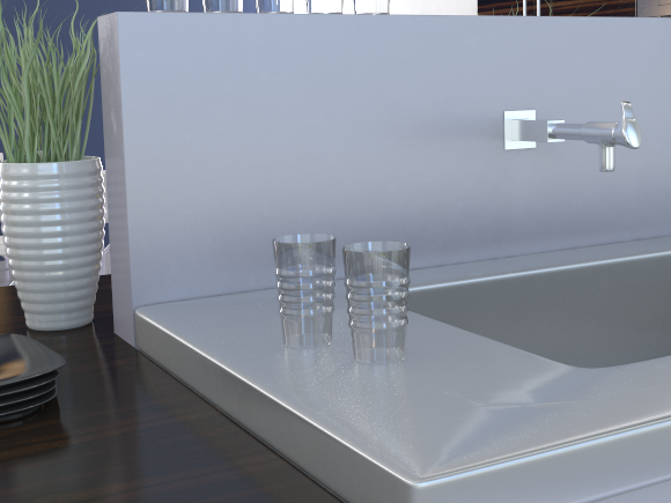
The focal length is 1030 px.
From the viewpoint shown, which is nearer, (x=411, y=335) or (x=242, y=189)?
(x=411, y=335)

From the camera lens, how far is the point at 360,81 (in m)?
1.51

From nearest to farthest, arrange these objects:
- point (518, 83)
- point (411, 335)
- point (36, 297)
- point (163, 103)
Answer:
point (411, 335), point (163, 103), point (36, 297), point (518, 83)

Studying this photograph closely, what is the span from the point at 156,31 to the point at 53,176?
0.26 metres

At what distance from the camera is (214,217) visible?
143 cm

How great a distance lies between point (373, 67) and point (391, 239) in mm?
263

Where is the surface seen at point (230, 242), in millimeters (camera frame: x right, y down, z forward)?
(-146, -14, 1449)

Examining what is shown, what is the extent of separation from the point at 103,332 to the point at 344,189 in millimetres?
402

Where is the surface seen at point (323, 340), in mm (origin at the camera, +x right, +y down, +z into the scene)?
(-13, 97, 1141)

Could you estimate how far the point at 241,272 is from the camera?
1462 mm

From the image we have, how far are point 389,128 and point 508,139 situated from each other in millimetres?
222

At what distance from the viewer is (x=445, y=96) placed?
1.58 metres

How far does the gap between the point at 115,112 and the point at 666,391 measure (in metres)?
0.81

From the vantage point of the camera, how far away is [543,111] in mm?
1668

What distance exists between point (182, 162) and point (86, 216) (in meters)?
0.19

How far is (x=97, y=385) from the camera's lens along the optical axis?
123cm

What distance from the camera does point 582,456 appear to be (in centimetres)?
83

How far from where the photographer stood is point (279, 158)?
4.81ft

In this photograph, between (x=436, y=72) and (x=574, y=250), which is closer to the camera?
(x=436, y=72)

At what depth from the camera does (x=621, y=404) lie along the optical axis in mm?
904

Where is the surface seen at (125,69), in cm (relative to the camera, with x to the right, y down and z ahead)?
(-28, -24, 135)

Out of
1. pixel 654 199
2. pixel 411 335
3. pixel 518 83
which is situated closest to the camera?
pixel 411 335

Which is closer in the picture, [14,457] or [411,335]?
[14,457]
